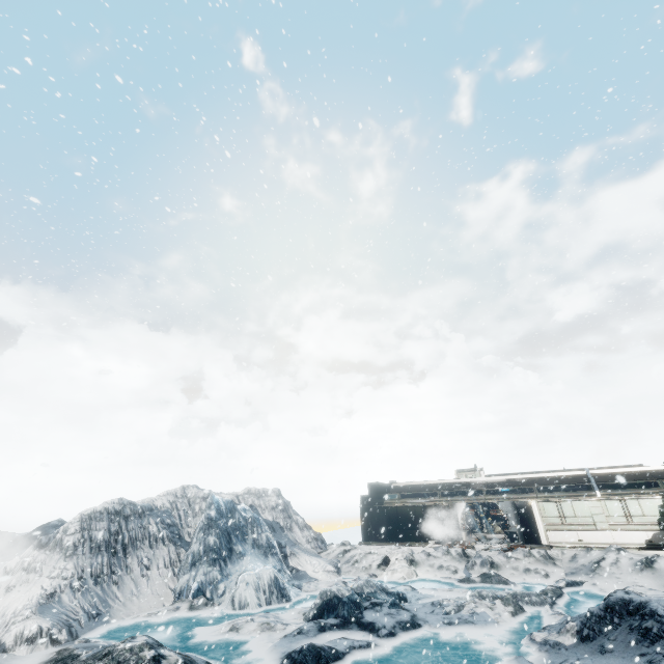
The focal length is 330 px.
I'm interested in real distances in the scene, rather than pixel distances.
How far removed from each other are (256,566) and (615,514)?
2293 cm

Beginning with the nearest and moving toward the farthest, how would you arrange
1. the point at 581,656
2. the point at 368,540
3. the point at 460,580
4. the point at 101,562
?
1. the point at 581,656
2. the point at 101,562
3. the point at 460,580
4. the point at 368,540

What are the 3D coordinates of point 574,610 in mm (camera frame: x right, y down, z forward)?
(10660, 12258, 14609)

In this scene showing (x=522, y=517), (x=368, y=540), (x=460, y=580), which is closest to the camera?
(x=460, y=580)

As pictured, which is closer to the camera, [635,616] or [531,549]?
[635,616]

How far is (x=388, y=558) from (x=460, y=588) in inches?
235

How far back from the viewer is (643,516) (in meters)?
20.8

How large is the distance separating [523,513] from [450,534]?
5.68 m

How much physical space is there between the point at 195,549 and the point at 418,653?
14.6m

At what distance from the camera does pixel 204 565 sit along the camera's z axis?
19141 mm

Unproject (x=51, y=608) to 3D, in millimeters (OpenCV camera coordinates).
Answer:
(-12059, 11881, 14266)

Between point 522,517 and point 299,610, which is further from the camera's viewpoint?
point 522,517

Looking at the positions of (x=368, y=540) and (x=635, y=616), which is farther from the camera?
(x=368, y=540)

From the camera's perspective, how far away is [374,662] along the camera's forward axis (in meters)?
10.8

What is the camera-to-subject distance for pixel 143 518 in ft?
70.4

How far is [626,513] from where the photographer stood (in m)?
21.2

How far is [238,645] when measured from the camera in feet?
41.0

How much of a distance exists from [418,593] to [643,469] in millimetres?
19413

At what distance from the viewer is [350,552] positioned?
2500 centimetres

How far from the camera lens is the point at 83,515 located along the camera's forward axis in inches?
739

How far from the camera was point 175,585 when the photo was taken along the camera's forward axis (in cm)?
1855

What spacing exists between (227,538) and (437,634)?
47.0 ft

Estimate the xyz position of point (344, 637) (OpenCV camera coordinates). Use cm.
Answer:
(48, 1122, 1220)
